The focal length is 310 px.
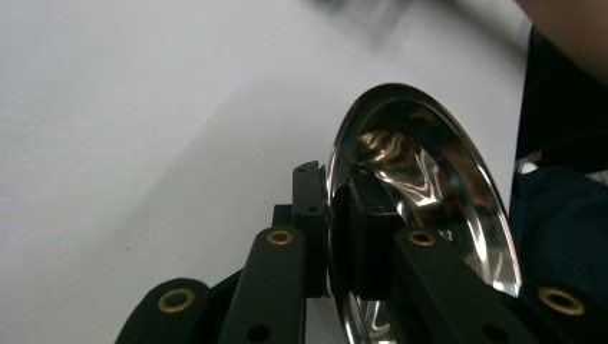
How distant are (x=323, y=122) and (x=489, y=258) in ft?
0.392

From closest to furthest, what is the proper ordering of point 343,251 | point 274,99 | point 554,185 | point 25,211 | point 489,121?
point 343,251 → point 25,211 → point 274,99 → point 489,121 → point 554,185

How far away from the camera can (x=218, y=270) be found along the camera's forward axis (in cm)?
13.9

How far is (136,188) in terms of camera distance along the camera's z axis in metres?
0.135

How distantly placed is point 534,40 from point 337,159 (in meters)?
0.353

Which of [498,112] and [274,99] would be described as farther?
[498,112]

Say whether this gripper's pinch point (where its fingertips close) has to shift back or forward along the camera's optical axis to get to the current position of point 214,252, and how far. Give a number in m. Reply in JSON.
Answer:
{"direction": "forward", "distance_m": 0.027}

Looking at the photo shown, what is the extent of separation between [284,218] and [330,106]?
0.120m

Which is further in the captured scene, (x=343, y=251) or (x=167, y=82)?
(x=167, y=82)

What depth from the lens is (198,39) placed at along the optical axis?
17.1cm

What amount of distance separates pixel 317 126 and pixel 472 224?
104mm

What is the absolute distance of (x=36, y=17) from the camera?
5.48 inches

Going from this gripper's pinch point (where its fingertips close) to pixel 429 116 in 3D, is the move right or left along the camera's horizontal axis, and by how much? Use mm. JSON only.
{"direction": "right", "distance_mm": 59}

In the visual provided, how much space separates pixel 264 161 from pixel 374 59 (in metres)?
0.122

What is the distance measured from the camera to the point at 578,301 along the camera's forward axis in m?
0.057

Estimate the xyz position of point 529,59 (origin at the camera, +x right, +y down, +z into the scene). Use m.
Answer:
(0.242, -0.121, 0.331)

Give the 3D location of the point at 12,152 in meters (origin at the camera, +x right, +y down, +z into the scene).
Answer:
(-0.114, -0.008, 0.121)

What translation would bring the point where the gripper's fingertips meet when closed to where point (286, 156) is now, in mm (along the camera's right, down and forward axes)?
(-20, -16, 58)

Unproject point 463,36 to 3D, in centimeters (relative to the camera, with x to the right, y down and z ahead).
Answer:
(14.9, -12.7, 28.9)

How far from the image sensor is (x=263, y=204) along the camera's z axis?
157mm

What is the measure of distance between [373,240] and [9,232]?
0.130 m

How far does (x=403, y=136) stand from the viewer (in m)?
0.176

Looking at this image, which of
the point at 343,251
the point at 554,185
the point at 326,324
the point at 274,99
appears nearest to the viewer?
the point at 343,251

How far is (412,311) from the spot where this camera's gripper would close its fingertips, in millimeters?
53

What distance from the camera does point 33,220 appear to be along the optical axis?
0.117 metres

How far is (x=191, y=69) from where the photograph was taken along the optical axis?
0.536 feet
